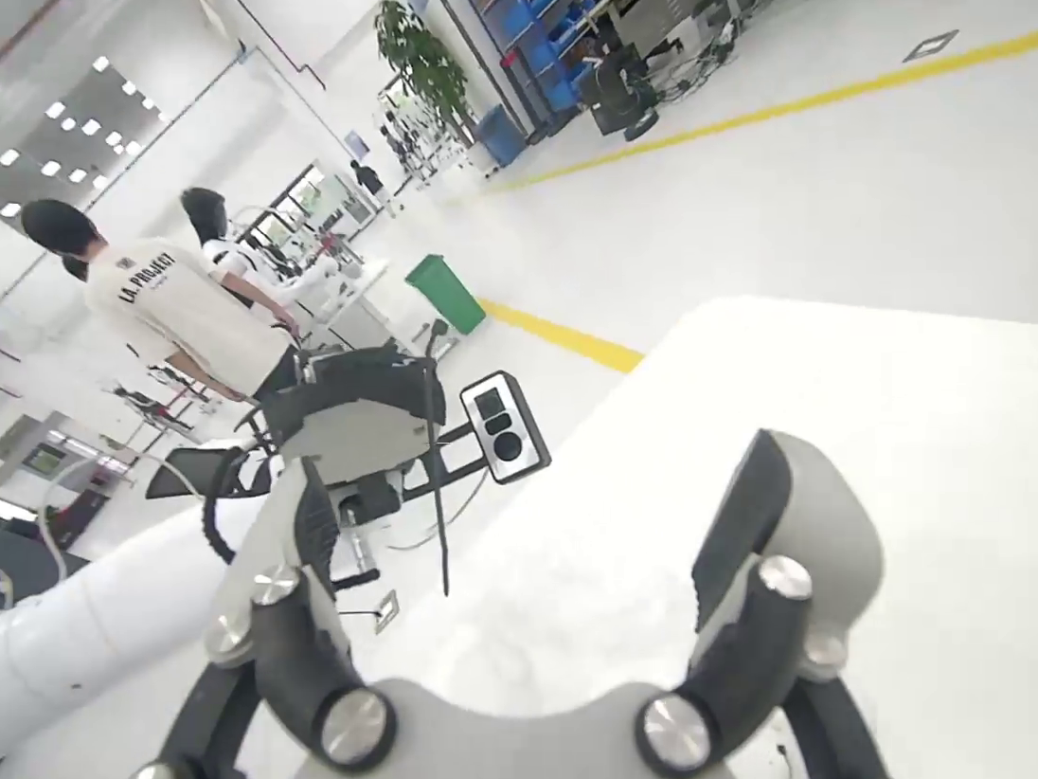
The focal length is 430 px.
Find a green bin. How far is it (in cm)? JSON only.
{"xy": [430, 279], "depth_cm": 246.8}
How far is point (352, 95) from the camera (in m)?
5.39
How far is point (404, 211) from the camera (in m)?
5.88
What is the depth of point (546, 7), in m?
3.77
